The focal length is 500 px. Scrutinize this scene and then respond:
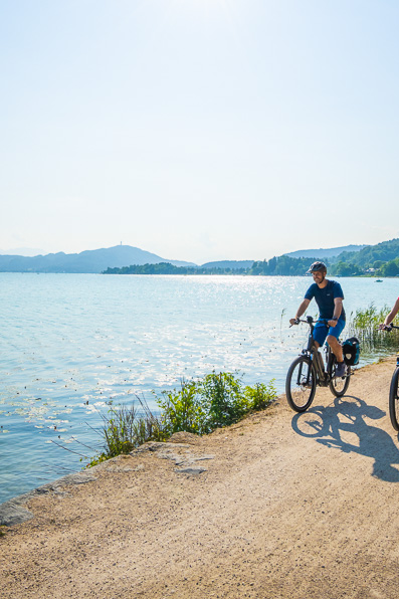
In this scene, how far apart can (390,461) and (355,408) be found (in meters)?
3.11

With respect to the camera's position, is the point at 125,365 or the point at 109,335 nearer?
the point at 125,365

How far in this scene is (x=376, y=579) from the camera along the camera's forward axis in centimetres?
488

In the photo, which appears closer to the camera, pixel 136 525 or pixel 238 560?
pixel 238 560

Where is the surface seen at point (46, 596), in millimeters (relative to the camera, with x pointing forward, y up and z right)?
(4898, -2480, -1299)

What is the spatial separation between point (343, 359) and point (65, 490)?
6201 millimetres

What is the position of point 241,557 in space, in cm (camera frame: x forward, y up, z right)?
(533, -240, 42)

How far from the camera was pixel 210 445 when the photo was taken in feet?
30.2

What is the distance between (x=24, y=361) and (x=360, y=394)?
17.7m

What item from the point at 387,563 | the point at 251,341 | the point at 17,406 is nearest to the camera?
the point at 387,563

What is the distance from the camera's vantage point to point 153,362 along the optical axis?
24459mm

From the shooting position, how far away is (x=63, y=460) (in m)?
12.2

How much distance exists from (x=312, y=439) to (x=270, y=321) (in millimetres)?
35589

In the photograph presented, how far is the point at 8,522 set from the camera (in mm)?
6448

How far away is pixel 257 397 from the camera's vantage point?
12.6m

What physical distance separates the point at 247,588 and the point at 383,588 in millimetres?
1147

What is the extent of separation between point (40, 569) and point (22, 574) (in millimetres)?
163

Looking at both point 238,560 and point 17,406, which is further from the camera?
point 17,406

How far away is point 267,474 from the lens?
749 centimetres

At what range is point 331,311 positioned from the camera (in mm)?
10350

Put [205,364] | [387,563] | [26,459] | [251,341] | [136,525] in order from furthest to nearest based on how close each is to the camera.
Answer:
[251,341]
[205,364]
[26,459]
[136,525]
[387,563]

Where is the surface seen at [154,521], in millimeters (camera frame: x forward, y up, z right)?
(6284, -2446, -500)

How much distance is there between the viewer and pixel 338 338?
1092cm
